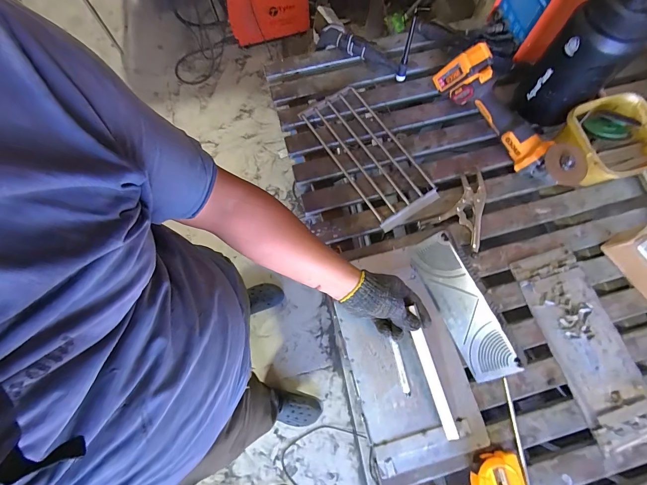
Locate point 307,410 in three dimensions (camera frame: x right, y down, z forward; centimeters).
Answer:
(-6.6, 68.8, 129.8)

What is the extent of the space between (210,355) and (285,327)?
1.116 metres

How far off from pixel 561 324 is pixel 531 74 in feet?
1.763

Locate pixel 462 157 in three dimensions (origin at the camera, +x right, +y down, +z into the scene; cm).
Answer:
(31.7, -19.3, 72.2)

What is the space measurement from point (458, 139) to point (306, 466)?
132.5 centimetres

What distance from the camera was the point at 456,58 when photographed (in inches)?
25.95

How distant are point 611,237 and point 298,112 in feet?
2.366

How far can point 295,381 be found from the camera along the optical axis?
1.393m

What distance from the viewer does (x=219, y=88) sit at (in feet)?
5.994

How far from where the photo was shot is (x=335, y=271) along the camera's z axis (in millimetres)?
504

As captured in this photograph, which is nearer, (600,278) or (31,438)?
(31,438)

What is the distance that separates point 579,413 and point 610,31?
65.6cm

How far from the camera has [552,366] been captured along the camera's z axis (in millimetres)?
598

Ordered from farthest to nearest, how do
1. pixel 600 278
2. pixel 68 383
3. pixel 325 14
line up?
pixel 325 14 > pixel 600 278 > pixel 68 383

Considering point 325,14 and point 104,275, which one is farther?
point 325,14

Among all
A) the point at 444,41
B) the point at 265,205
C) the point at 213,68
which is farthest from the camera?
the point at 213,68

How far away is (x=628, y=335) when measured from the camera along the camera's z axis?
0.609 metres

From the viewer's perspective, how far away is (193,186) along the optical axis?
382 mm

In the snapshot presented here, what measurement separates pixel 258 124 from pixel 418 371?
5.098ft

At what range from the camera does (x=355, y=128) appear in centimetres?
75.4

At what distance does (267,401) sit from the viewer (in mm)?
832

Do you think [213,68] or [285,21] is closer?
[285,21]

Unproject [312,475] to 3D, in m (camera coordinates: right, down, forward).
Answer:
(-0.043, 0.937, 1.277)
